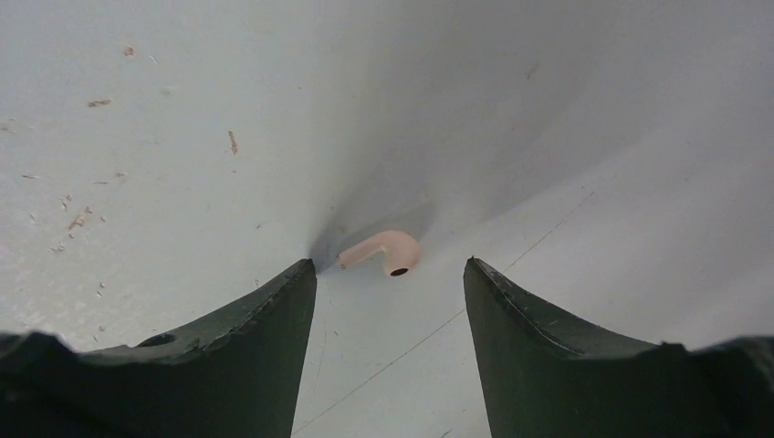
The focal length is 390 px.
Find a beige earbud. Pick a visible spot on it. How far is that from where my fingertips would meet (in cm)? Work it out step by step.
Where the fingertips would meet: pixel (388, 265), depth ≈ 14.9 cm
Beige earbud: pixel (396, 244), depth ≈ 15.7 cm
Forward = object depth − fingertip depth = 15.7 − 14.9 = 0.8 cm
Right of the fingertips ≈ 0.3 cm
Down from the fingertips ≈ -0.8 cm
Distance = √(forward² + right² + down²) = √(0.8² + 0.3² + (-0.8)²) = 1.2 cm
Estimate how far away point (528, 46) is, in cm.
14.0
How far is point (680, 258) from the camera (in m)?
0.210
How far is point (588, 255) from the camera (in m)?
0.190
